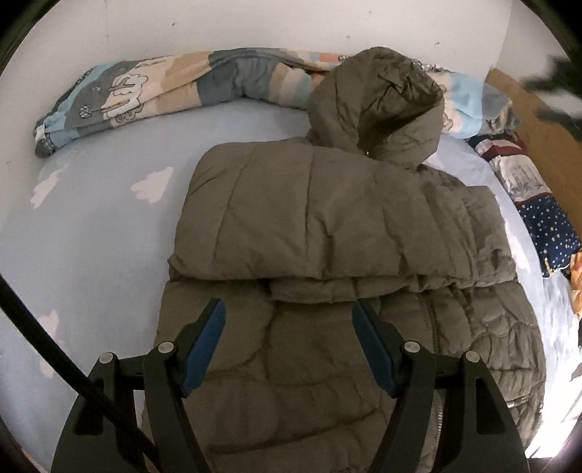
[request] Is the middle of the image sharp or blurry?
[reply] Fairly sharp
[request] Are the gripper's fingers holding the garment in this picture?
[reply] No, the fingers are open and are not gripping it.
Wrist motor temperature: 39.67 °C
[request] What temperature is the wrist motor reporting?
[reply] The wrist motor is reporting 39.67 °C.
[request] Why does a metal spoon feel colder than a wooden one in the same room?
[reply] Metal conducts heat away from your hand faster than wood does.
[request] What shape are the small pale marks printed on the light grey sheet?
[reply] Star-like shapes
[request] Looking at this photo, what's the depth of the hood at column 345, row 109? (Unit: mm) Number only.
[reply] 308
